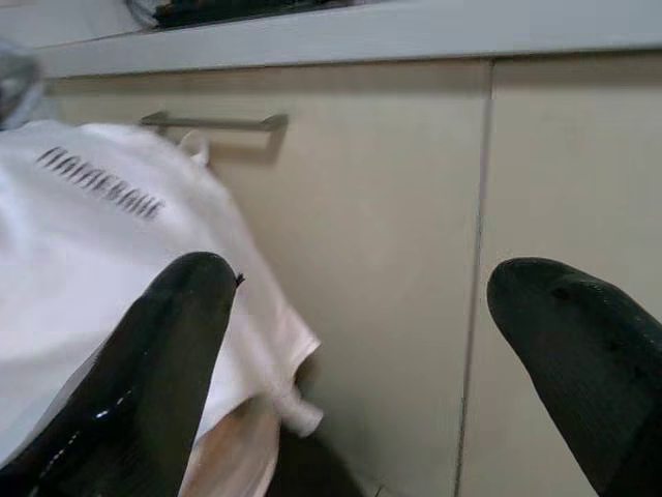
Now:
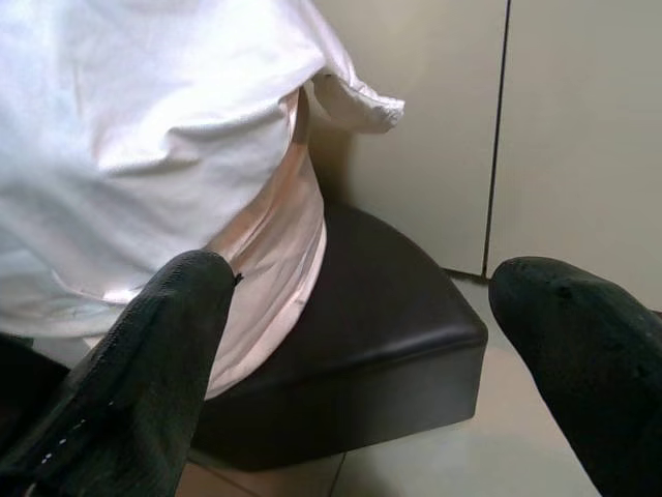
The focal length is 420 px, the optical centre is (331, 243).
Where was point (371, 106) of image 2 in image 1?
[307, 419]
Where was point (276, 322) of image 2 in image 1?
out of view
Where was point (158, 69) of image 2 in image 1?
hidden
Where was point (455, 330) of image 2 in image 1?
out of view
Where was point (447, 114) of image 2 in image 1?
[410, 377]
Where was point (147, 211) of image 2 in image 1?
out of view
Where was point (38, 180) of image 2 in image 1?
out of view
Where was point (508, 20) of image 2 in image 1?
[474, 325]
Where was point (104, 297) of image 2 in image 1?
out of view
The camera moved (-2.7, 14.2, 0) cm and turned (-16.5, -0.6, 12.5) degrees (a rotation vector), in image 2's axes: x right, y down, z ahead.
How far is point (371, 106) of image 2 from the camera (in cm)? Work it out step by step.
In image 1: (307, 419)
Lens distortion: small
With the camera's turn undone = (307, 419) rotated by (16.5, 0.6, -12.5) degrees = (336, 290)
Disparity in y = 290 - 106 = 184 px
Pixels from centre = 290 - 243 = 47 px
Depth = (focal length × move down - pixels from centre × move ahead) / disparity = (420 × 14.2 - 47 × 0) / 184 = (5964 - 0) / 184 = 5964 / 184 = 32.4 cm
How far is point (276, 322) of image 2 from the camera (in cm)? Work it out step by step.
In image 1: out of view, so can't triangulate
Depth by eye ≈ 40.4 cm
